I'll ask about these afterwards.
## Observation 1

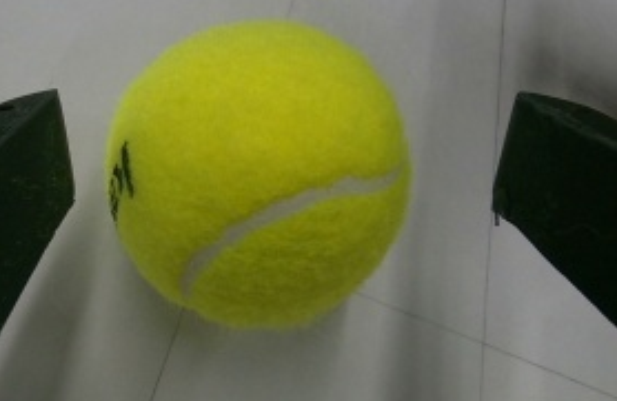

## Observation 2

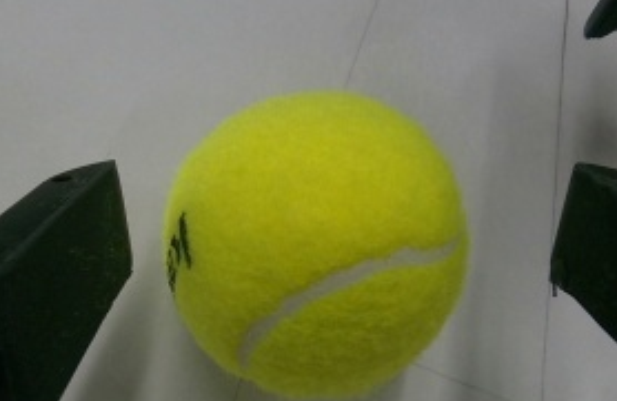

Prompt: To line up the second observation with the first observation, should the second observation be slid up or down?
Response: up

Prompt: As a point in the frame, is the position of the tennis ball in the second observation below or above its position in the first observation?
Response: below

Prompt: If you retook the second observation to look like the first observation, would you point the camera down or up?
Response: down

